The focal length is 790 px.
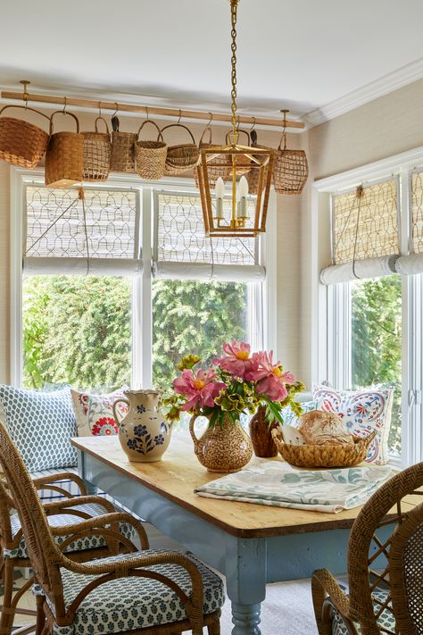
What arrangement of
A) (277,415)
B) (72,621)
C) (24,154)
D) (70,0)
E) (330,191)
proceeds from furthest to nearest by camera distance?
(330,191) → (24,154) → (70,0) → (277,415) → (72,621)

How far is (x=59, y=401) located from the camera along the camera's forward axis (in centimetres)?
461

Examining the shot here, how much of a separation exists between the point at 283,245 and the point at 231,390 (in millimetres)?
3068

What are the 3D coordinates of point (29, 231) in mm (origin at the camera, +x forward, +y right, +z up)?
(4883, -1119, 528)

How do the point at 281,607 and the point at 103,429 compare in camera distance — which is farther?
the point at 103,429

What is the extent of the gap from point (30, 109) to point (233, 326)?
193 cm

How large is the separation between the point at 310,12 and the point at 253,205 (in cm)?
206

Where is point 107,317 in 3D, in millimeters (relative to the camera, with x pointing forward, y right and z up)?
(5129, -673, 0)

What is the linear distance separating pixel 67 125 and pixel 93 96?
0.80 feet

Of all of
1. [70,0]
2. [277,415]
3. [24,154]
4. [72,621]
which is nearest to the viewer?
[72,621]

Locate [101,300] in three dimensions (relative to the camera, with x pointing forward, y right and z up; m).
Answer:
(5.11, -0.71, 0.11)

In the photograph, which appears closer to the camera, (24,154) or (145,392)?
(145,392)

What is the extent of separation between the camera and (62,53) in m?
4.11

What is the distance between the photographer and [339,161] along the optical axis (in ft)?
16.6

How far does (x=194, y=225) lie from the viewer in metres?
5.31

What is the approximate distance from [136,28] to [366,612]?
9.88 ft

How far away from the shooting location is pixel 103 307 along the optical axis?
512 centimetres

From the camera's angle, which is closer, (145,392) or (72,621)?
(72,621)

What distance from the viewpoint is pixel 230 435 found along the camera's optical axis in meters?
2.54

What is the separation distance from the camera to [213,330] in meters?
5.38

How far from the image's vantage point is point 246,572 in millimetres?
1858

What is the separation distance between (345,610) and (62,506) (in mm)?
1247

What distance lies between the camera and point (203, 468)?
2.65 metres
